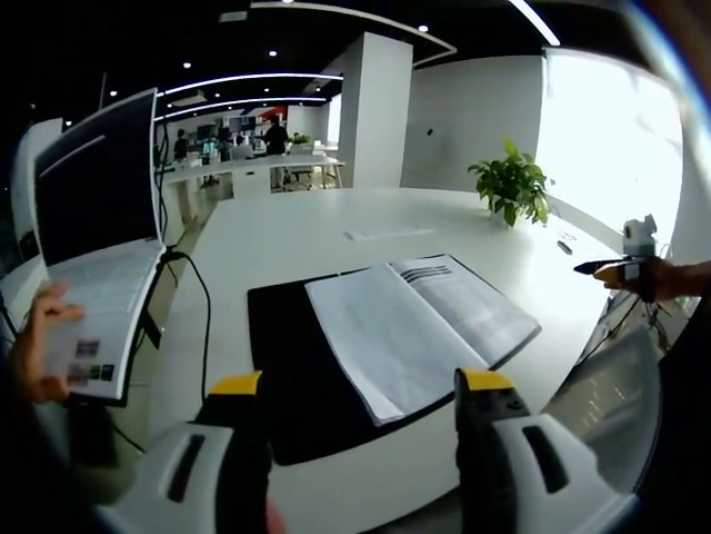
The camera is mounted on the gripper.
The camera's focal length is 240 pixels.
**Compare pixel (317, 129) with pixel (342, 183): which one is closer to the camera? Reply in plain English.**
It looks like pixel (342, 183) is nearer.

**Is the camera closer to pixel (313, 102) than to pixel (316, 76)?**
nope

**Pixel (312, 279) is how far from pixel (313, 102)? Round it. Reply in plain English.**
726cm

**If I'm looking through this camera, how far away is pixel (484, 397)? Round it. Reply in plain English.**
7cm from the camera.

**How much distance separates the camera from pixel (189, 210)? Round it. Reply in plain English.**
Depth: 250cm.

